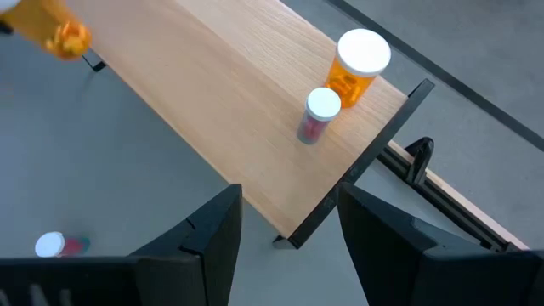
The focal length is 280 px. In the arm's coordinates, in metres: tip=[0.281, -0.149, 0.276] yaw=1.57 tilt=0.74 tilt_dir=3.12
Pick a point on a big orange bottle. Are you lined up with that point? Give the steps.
Big orange bottle: at (40, 19)
Going straight down, the gripper lands at: (279, 233)
Gap right in the picture ≈ -0.182 m
Gap up in the picture ≈ 0.147 m
Picture right, in the arm's axes = (cos(yaw), sin(yaw)) = (cos(1.57), sin(1.57)) = (0.001, 1.000)
Picture up, in the arm's axes = (-sin(yaw), cos(yaw)) = (-1.000, 0.001)
Move = gap right * picture right + gap up * picture up = -0.182 * (0.001, 1.000) + 0.147 * (-1.000, 0.001) = (-0.147, -0.182) m
New position = tip + move = (0.281, -0.149) + (-0.147, -0.182) = (0.134, -0.331) m
Length of the move = sqrt((-0.147)^2 + (-0.182)^2) = 0.234 m
Lined up (within 0.02 m)? 0.234 >= 0.02, so no
